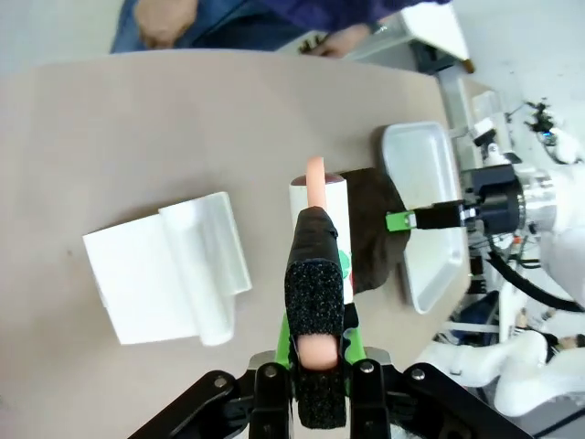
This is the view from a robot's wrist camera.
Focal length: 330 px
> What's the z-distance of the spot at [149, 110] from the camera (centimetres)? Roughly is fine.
29 centimetres.
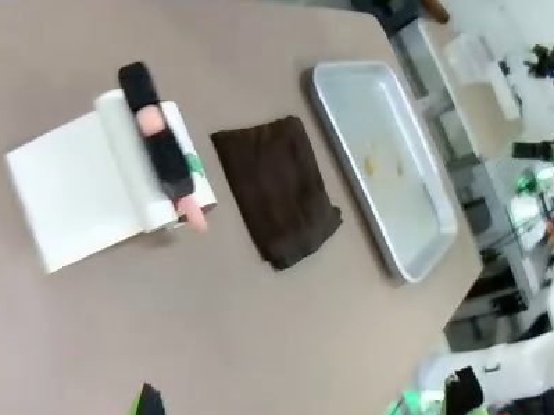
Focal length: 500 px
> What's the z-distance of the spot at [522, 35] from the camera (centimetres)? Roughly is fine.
338 centimetres.
